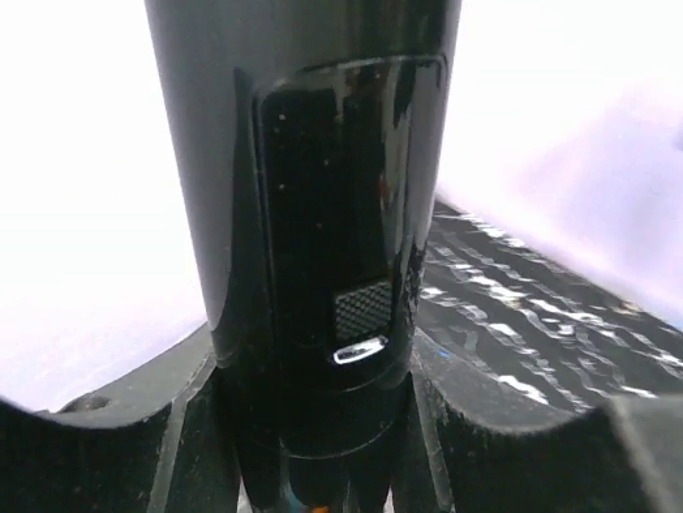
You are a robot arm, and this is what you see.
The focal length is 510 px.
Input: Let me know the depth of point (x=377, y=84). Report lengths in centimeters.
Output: 6.4 centimeters
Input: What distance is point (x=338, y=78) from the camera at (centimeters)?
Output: 6.2 centimeters
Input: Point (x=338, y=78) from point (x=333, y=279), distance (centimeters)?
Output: 2.9 centimeters
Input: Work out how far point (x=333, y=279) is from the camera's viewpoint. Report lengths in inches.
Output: 3.0 inches
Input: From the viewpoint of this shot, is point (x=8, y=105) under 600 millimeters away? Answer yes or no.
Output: yes
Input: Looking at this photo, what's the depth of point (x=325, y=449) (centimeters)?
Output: 9.3 centimeters
